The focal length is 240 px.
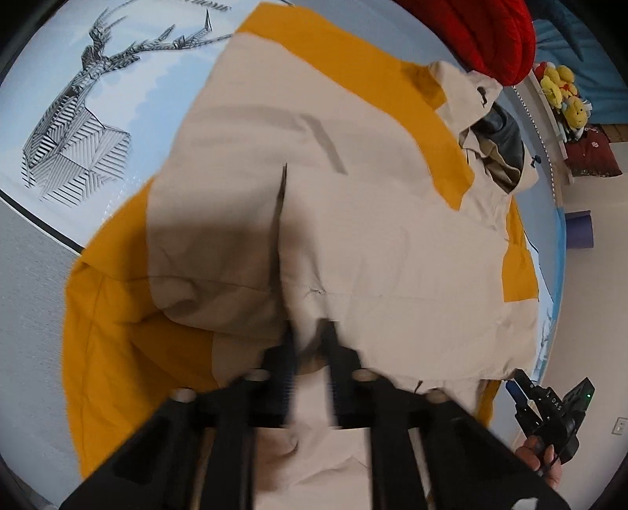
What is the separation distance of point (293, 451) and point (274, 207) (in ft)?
0.55

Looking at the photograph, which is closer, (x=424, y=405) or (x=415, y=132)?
(x=424, y=405)

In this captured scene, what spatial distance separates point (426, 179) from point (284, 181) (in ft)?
0.45

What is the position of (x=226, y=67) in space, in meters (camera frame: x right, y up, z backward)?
(-0.058, 0.134, -0.115)

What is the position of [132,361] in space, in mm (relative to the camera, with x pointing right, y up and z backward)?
(-108, -57, -108)

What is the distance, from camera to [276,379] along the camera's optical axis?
0.08 m

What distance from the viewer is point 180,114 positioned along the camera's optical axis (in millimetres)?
123

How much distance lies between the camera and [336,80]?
138 mm

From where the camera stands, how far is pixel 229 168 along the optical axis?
0.12m

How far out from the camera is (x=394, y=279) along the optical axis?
0.16 meters

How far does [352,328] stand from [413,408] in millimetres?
85

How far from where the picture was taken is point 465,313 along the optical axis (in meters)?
0.21

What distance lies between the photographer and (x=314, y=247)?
5.14 inches

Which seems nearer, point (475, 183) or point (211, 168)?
point (211, 168)

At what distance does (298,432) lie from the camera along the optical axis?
142 millimetres

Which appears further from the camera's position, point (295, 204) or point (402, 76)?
point (402, 76)

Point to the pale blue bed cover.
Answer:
(130, 35)

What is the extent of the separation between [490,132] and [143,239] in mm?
404
